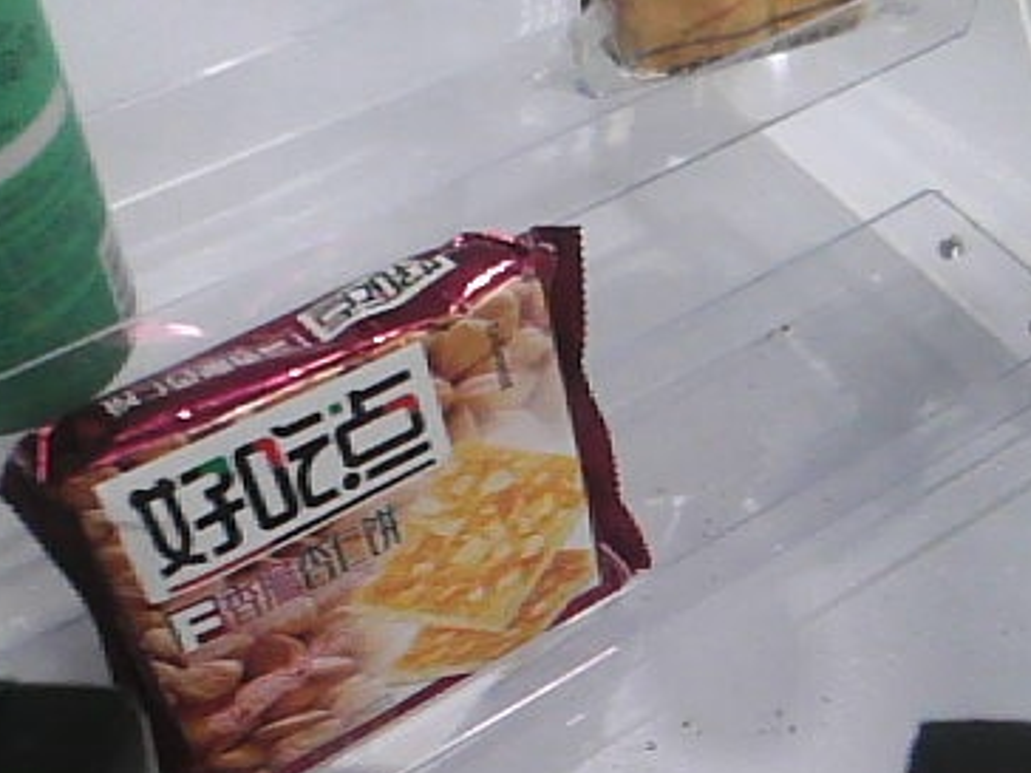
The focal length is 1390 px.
1. teleop here, will the red snack pack at 321,519 fit between the pads at 20 centimetres open? (yes/no)
yes
2. Tell me the distance from the viewpoint to the red snack pack at 321,519. Measure in centimeters. A rough figure will do.
33
